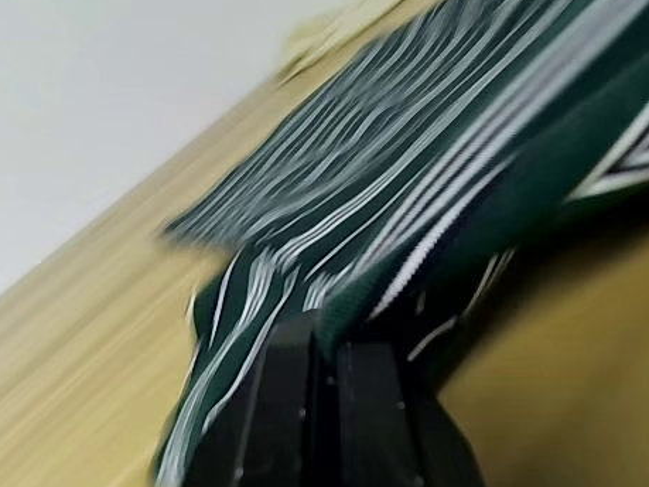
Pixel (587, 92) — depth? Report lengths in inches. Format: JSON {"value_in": 5.1}
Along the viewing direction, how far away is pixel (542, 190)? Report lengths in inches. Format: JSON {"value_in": 4.2}
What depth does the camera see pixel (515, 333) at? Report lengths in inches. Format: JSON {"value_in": 4.3}
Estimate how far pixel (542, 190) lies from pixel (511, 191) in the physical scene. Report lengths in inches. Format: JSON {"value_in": 0.3}
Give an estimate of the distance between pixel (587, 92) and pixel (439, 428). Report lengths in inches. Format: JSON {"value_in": 4.5}
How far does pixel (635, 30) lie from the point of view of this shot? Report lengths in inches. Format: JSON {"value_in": 5.3}
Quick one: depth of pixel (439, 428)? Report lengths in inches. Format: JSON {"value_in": 2.4}
